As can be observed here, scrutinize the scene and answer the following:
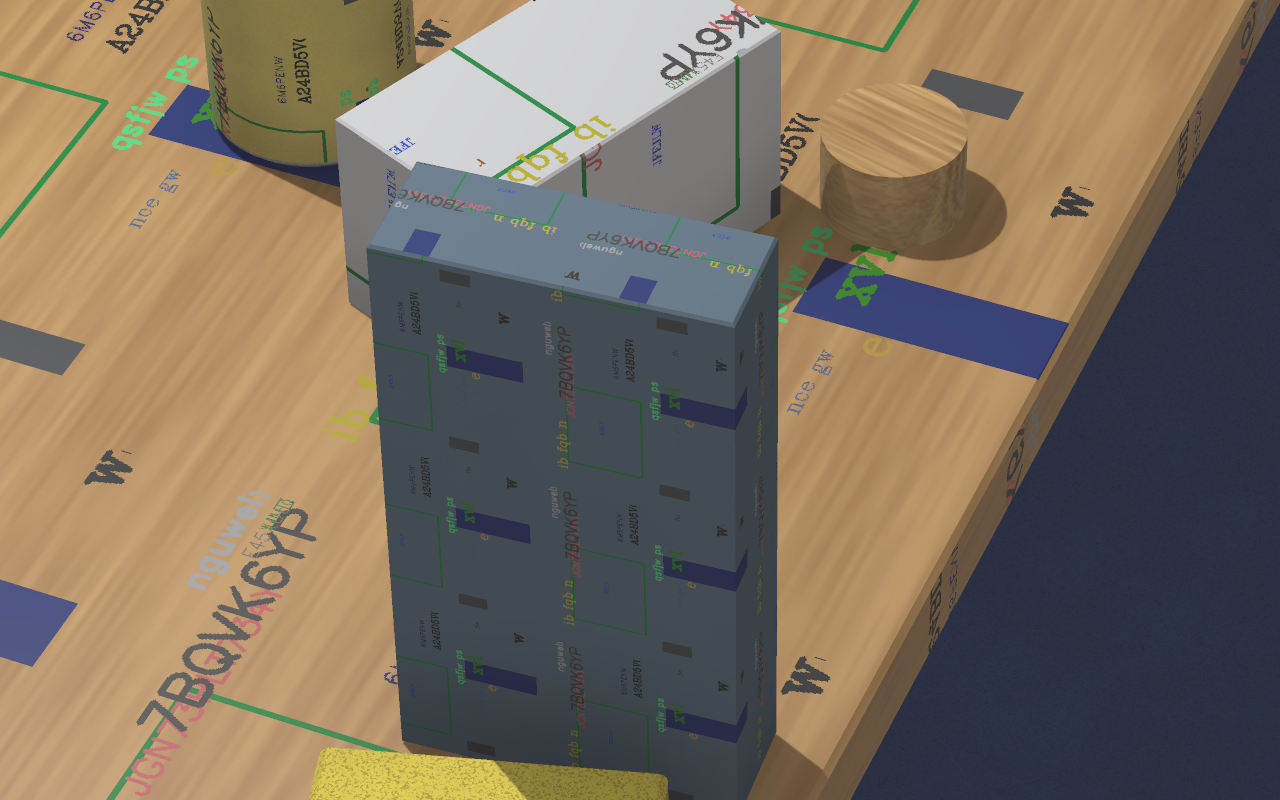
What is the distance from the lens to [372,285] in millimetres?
1222

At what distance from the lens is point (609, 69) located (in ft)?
4.71

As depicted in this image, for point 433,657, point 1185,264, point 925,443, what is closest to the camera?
point 433,657

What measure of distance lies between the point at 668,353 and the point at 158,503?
25.7cm

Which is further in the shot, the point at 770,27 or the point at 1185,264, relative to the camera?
the point at 1185,264

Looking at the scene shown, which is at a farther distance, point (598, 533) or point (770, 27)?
point (770, 27)

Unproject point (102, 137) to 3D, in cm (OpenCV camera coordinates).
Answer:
(-17.1, -8.3, 153.2)

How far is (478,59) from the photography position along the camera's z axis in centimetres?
144.1

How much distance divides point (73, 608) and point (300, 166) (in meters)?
0.20

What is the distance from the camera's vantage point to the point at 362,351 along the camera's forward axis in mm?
1456

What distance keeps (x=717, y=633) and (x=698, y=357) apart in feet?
0.32

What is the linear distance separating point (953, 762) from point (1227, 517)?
0.708ft

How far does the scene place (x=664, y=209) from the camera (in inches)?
57.14

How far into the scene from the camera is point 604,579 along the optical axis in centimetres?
126.6

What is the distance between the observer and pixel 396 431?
4.116 feet

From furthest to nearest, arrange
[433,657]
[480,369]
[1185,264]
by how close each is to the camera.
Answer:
[1185,264] → [433,657] → [480,369]

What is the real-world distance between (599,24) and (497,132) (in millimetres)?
58

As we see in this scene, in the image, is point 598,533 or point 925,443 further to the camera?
point 925,443

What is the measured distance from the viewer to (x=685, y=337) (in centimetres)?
119.7

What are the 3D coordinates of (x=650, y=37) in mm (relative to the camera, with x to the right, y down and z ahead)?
(3, -109, 1447)

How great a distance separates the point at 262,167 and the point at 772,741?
0.29 meters

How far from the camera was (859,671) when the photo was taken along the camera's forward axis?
4.444 ft

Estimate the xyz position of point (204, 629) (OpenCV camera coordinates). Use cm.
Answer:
(-12.4, 6.5, 137.1)
